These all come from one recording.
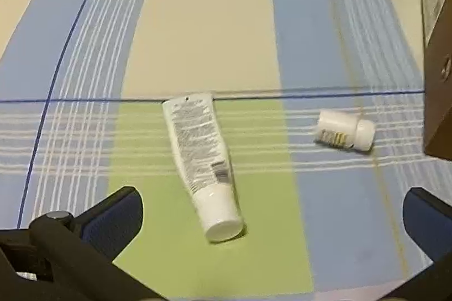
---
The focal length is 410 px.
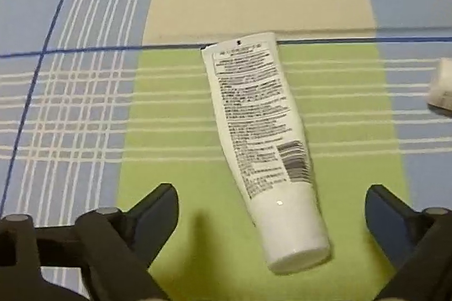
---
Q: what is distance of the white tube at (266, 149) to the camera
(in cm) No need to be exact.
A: About 19 centimetres.
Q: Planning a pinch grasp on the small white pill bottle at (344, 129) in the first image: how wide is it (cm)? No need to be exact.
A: About 3 centimetres, judging by the image.
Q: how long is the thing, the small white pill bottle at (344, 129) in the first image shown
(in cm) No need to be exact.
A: Around 5 centimetres, longest side.
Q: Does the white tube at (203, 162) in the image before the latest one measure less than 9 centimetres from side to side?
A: yes
